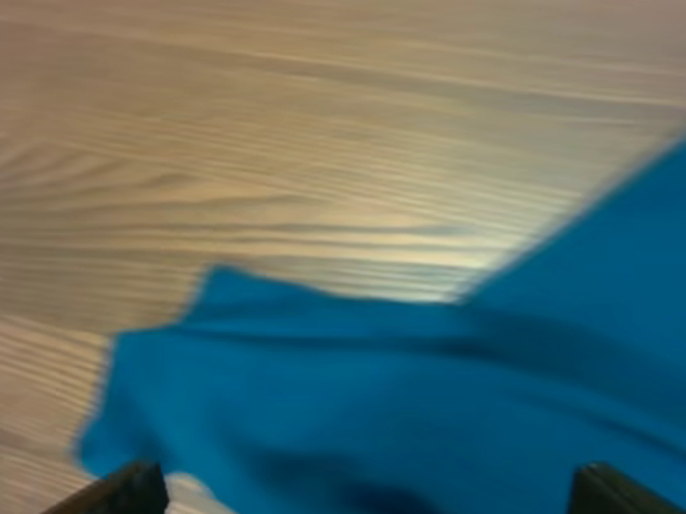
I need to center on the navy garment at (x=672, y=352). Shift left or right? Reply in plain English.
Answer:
To line up with the navy garment at (x=672, y=352), the gripper must shift right.
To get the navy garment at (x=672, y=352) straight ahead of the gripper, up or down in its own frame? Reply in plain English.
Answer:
For pointing at the navy garment at (x=672, y=352), the required vertical shift in the end effector's frame is down.
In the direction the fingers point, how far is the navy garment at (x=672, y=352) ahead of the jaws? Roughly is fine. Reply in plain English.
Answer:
In the gripper's forward direction, the gap from the tips to the navy garment at (x=672, y=352) measures 0.19 meters.
